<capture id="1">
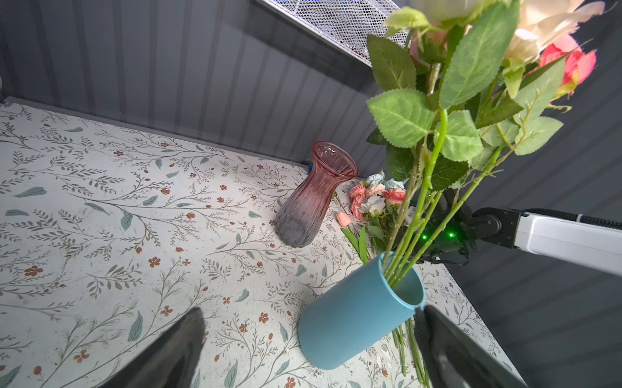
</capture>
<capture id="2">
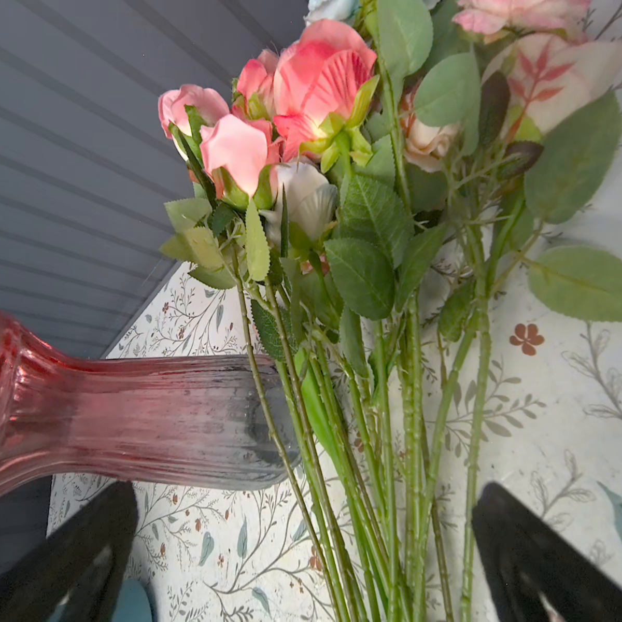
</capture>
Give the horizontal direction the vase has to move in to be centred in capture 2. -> right
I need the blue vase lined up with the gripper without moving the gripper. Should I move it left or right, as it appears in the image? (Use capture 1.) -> left
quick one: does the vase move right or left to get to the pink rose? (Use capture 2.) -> right
